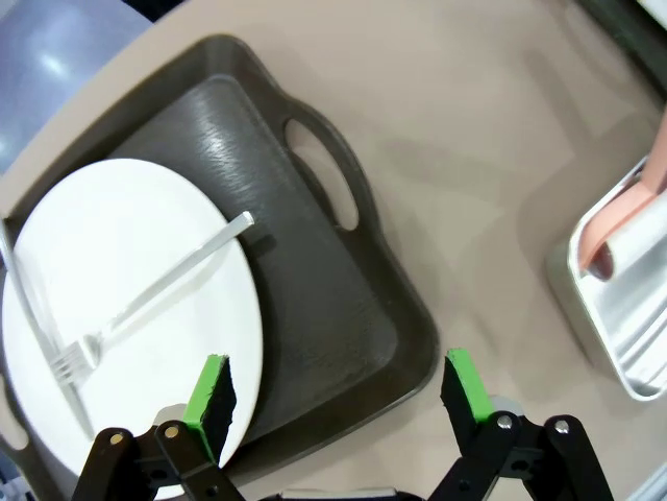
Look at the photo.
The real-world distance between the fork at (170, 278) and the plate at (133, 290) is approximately 3.4 cm.
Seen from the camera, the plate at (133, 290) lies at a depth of 24.4 cm.
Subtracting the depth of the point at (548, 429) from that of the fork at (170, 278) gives 15.3 cm.
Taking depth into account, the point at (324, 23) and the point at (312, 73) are 5.1 cm apart.
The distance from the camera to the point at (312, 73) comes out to 25.9 cm.
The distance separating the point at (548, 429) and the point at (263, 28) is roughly 32.0 cm.
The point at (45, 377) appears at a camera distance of 24.3 cm.
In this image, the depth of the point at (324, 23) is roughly 26.4 cm.
